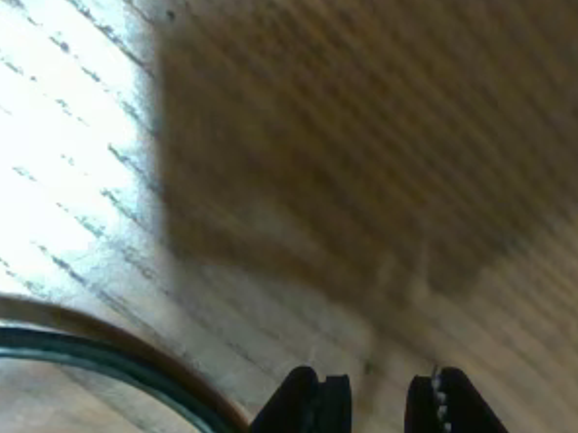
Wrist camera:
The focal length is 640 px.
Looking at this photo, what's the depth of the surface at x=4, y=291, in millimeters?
108
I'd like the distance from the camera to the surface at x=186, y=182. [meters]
0.101
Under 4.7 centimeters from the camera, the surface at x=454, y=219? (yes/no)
No
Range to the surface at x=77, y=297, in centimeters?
10.9
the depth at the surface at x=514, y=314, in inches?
4.5
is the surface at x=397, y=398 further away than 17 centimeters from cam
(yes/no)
No
